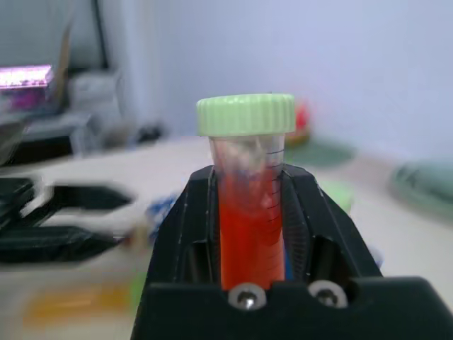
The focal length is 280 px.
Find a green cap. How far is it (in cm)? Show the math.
Pixel: (241, 115)
Edges: (198, 117), (294, 112)
Size in the image = √((294 − 198)² + (117 − 112)²) = 96 px
Actual size ≈ 3.0 cm
Depth = focal length × actual size / size in the image = 280 × 3.0 / 96 = 8.8 cm
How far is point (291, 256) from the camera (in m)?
0.082
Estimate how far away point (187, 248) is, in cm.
6.6
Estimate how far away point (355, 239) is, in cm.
6.8
